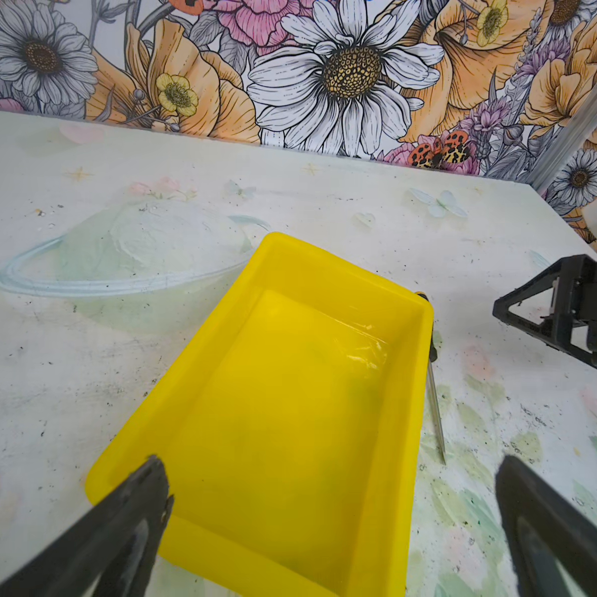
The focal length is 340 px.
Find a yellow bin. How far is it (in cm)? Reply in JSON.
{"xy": [277, 421], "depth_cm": 29.0}
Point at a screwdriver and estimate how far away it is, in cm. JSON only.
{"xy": [437, 419], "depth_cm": 34.0}
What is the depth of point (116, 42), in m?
0.466
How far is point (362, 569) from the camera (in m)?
0.224
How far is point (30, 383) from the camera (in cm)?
25.9
